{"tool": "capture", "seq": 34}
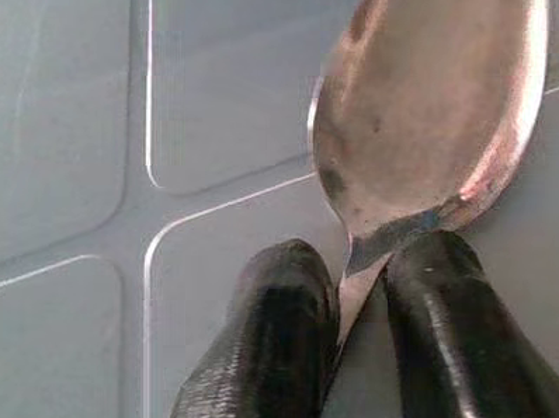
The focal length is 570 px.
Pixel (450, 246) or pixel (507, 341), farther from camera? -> pixel (450, 246)
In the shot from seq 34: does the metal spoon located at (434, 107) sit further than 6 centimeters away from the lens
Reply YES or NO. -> YES
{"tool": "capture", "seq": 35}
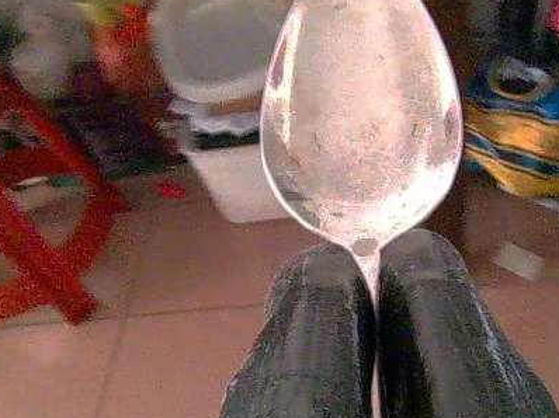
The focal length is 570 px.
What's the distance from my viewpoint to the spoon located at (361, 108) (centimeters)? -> 11.5 centimeters
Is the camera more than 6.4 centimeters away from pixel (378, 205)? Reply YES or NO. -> YES
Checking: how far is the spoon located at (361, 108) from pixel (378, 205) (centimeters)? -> 2.1 centimeters
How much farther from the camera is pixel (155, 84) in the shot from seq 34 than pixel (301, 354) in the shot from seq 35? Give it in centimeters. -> 6.9 centimeters
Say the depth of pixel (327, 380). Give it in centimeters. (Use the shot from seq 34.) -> 8.8 centimeters
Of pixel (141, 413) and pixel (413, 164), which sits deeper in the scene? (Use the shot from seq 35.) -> pixel (141, 413)
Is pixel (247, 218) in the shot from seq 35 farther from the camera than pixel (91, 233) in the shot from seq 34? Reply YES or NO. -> YES
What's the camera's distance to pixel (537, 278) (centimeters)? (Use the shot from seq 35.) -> 91.4 centimeters
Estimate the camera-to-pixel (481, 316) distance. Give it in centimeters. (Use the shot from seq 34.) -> 6.9 centimeters
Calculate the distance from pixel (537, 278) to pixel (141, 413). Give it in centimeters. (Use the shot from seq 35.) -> 69.3 centimeters
